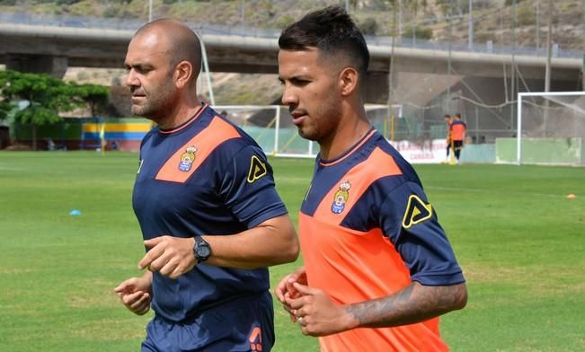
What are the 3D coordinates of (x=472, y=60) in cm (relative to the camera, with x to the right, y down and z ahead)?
(1106, -711, 7019)

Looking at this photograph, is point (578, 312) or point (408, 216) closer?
point (408, 216)

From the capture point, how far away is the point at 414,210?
12.6 feet

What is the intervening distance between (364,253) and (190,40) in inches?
68.3

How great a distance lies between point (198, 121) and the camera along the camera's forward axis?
17.1 ft

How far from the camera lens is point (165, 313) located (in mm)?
5047

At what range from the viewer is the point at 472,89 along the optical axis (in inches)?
2408

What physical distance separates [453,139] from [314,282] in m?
38.1

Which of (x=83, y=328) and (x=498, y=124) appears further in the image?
(x=498, y=124)

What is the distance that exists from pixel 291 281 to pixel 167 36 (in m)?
1.62

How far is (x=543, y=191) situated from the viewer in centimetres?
2516

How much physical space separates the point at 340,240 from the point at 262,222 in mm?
894

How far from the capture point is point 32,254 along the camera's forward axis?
13.8 metres

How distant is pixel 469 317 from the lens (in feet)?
31.9

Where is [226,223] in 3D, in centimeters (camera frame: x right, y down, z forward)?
(-29, 21, 503)

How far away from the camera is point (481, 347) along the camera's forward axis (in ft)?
28.0

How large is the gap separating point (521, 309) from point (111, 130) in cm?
6555

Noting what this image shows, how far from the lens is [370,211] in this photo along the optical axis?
3.95m

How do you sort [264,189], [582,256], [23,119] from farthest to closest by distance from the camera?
[23,119] > [582,256] > [264,189]

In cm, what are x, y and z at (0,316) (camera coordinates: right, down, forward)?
(-248, 119, 967)

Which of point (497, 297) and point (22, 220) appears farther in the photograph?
point (22, 220)

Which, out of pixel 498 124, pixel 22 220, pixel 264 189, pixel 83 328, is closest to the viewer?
pixel 264 189

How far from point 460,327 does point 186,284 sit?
15.6ft
